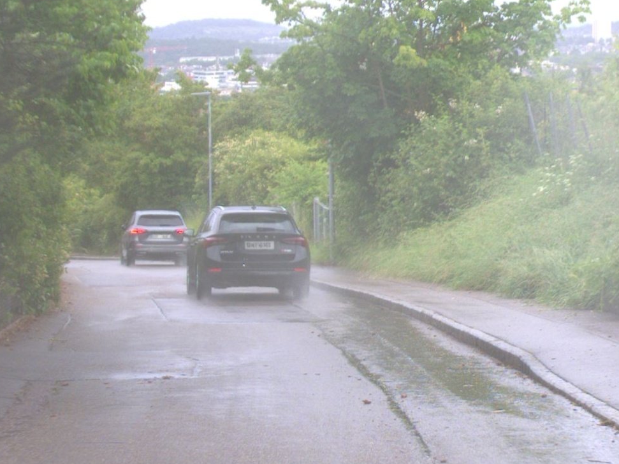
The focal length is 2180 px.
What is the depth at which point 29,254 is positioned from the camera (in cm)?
2355

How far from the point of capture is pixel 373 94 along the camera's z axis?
44.2 metres

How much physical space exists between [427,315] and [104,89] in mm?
5278

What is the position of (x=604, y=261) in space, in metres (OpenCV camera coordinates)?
(3.65, 0.36, 26.87)

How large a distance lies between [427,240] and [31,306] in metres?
16.9

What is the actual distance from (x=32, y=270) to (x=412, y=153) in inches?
815

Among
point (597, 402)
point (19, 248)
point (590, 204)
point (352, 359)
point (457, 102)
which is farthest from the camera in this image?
point (457, 102)

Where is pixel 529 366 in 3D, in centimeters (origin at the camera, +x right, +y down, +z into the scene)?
(194, 118, 1922)

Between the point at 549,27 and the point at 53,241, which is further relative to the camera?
the point at 549,27

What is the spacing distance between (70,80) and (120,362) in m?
3.30

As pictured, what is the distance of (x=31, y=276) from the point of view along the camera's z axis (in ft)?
78.8

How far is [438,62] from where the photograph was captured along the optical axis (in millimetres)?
42472

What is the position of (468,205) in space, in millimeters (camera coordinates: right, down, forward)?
(3063, -504, 41958)

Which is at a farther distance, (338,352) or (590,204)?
(590,204)

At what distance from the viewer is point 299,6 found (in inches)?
1692

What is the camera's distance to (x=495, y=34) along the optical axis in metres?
43.6

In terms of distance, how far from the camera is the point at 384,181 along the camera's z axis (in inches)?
1820

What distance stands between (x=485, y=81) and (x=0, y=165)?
2435cm

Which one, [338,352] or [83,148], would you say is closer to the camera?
[338,352]

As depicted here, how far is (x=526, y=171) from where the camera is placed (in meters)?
41.0

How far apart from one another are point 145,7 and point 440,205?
48.7 ft

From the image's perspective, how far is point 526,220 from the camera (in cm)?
3633

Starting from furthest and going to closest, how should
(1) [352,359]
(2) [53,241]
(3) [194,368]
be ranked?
(2) [53,241]
(1) [352,359]
(3) [194,368]
